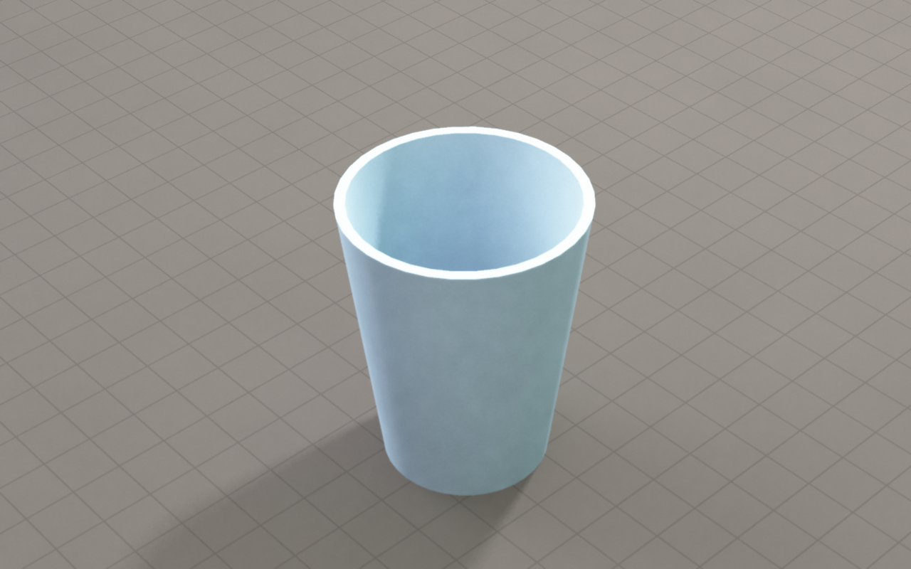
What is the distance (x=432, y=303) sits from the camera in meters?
0.47

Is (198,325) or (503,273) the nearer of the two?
(503,273)

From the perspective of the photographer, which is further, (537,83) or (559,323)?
(537,83)

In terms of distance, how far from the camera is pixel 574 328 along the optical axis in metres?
0.59

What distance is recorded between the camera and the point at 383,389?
0.51 metres

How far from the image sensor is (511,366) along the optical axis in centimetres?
49.0

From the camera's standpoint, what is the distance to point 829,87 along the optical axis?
2.321ft

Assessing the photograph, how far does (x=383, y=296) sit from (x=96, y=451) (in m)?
0.12

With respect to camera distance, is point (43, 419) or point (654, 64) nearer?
point (43, 419)

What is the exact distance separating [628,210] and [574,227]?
0.14 m

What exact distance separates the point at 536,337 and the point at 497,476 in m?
0.06

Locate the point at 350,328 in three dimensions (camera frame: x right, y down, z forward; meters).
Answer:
(-0.036, 0.015, 0.590)

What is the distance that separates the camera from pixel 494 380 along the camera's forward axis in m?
0.49

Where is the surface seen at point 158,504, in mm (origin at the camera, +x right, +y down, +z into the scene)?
(-90, 66, 525)

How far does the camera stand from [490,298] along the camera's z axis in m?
0.47

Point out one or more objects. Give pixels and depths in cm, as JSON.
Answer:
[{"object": "cup", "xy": [465, 330], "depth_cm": 47.6}]

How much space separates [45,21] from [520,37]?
20.6 centimetres

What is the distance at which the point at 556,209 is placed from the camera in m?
0.51
